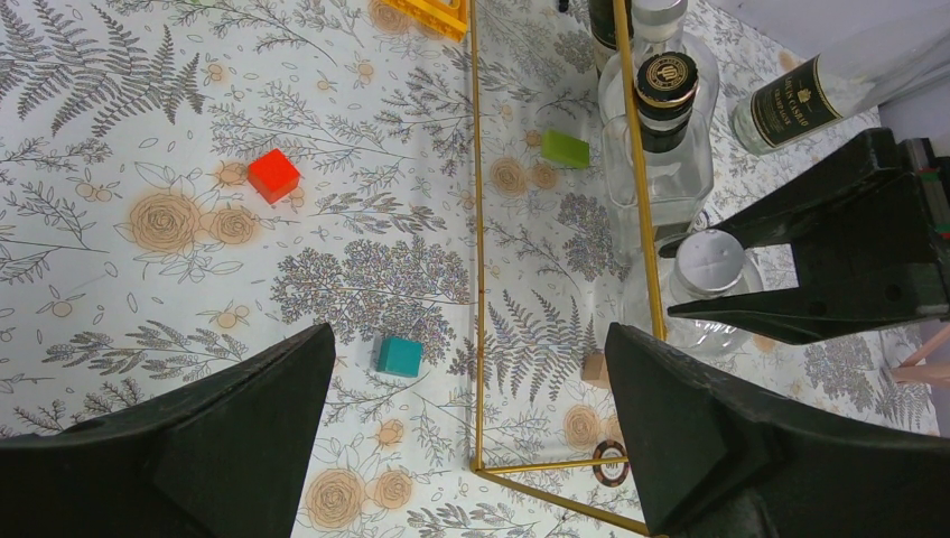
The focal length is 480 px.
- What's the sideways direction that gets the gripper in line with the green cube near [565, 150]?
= right
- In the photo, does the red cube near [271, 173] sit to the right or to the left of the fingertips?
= left
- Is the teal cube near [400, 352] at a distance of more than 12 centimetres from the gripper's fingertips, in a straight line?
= yep
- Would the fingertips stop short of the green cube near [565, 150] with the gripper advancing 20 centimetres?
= yep
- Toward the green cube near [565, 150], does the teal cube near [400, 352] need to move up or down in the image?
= up
